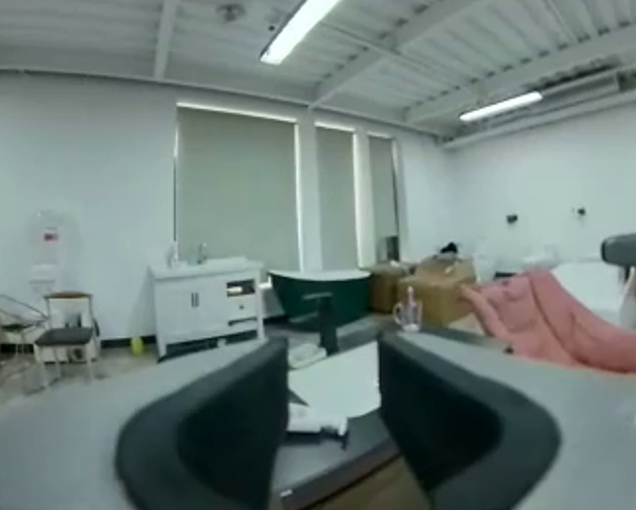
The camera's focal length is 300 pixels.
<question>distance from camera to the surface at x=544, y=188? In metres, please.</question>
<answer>3.87 metres</answer>
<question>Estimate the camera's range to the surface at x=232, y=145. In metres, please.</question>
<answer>3.15 metres</answer>
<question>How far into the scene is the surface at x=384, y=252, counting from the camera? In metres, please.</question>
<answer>4.50 metres</answer>
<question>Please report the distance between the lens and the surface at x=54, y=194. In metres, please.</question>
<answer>2.20 metres</answer>
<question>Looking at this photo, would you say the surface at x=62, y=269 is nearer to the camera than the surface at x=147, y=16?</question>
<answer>No</answer>
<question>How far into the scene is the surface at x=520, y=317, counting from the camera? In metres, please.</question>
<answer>1.20 metres</answer>
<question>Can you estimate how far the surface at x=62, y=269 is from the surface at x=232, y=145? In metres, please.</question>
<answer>2.15 metres</answer>
